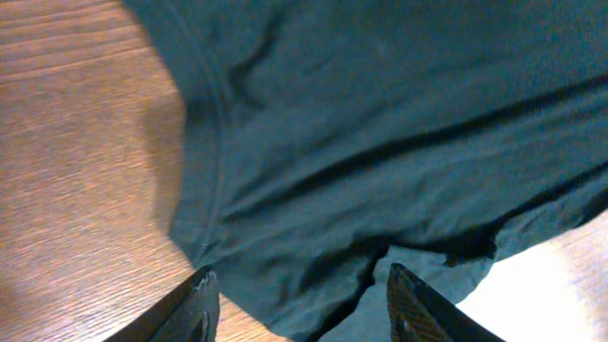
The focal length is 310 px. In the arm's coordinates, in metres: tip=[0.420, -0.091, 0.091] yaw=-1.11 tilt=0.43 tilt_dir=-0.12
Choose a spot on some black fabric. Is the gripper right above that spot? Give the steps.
Black fabric: at (395, 136)
Going straight down, the gripper lands at: (263, 210)
Gap right in the image ≈ 0.090 m
Gap up in the image ≈ 0.047 m
Image right, in the arm's axes = (cos(yaw), sin(yaw)) = (cos(-1.11), sin(-1.11)) = (0.445, -0.896)
Image up, in the arm's axes = (-sin(yaw), cos(yaw)) = (0.896, 0.445)
Move = gap right * image right + gap up * image up = 0.090 * (0.445, -0.896) + 0.047 * (0.896, 0.445) = (0.082, -0.060) m
Goal = tip + move = (0.420, -0.091) + (0.082, -0.060) = (0.502, -0.151) m
Distance to move = sqrt(0.082^2 + (-0.060)^2) = 0.102 m
Lined up (within 0.02 m)? 0.102 >= 0.02, so no
